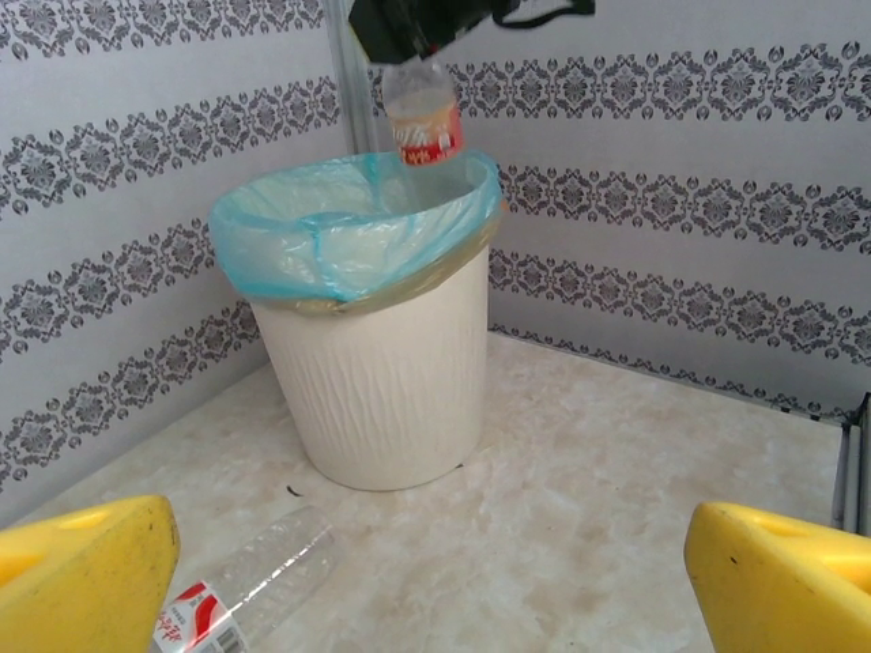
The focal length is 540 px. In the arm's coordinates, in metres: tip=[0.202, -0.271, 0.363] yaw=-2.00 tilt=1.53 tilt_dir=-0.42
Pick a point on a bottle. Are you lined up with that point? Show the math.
Bottle: at (227, 611)
Where the gripper would land if lowered vertically: below the image
Error right in the image ≈ -0.176 m
Error up in the image ≈ 0.185 m
Image right, in the arm's axes = (cos(yaw), sin(yaw)) = (cos(-2.00), sin(-2.00)) = (-0.416, -0.909)
Image up, in the arm's axes = (-sin(yaw), cos(yaw)) = (0.909, -0.416)
Move = error right × image right + error up × image up = -0.176 × (-0.416, -0.909) + 0.185 × (0.909, -0.416) = (0.241, 0.083) m
New position = tip + move = (0.202, -0.271) + (0.241, 0.083) = (0.443, -0.188) m
Distance to move = √(0.241² + 0.083²) = 0.255 m
Lined up (within 0.02 m)? 0.255 ≥ 0.02, so no
